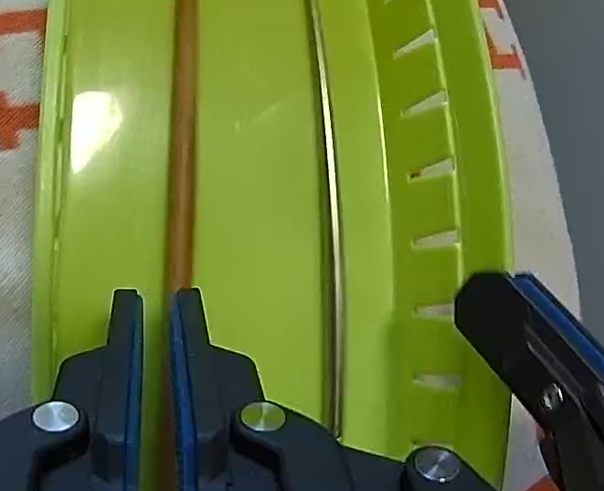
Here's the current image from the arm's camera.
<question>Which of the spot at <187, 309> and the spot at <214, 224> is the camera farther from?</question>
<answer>The spot at <214, 224></answer>
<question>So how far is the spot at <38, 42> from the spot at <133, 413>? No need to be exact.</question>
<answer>~10 cm</answer>
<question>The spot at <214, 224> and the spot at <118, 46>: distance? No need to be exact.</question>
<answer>~6 cm</answer>
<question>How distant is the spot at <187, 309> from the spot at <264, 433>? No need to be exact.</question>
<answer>~4 cm</answer>
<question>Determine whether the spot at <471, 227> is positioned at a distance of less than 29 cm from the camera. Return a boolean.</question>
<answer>True</answer>
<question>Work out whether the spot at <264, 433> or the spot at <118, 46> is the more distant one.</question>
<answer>The spot at <118, 46></answer>
